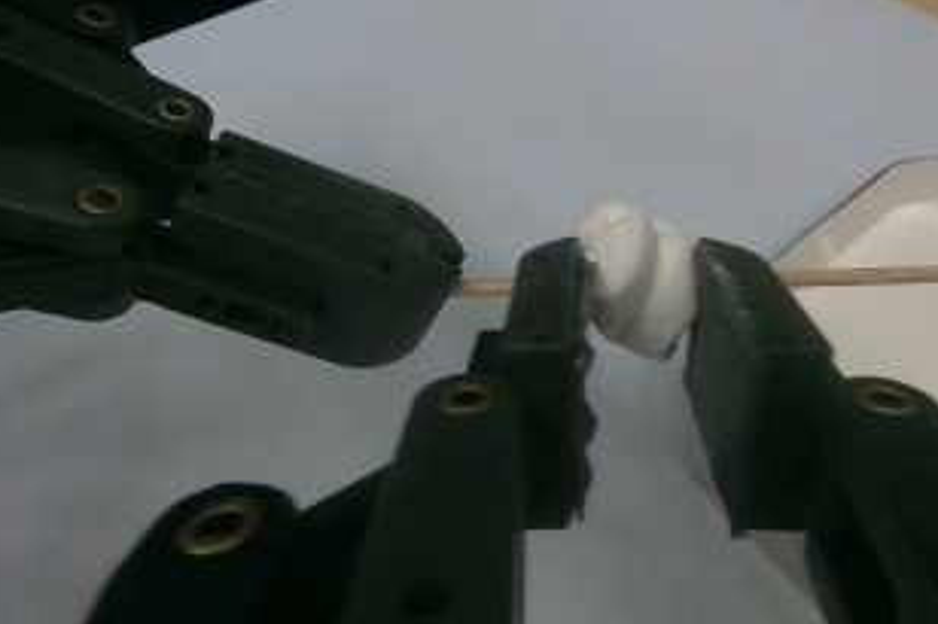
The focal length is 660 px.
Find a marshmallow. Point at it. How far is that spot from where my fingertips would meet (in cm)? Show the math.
Where the fingertips would meet: at (623, 300), depth ≈ 11.2 cm
Marshmallow: at (638, 248), depth ≈ 9.3 cm
Ahead = object depth - fingertip depth = 9.3 - 11.2 = -1.9 cm
Right of the fingertips ≈ 0.1 cm
Down from the fingertips ≈ -0.8 cm
Distance = √(ahead² + right² + down²) = √((-1.9)² + 0.1² + (-0.8)²) = 2.1 cm
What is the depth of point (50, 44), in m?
0.092
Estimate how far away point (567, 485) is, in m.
0.075
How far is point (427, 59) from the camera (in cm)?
33.6
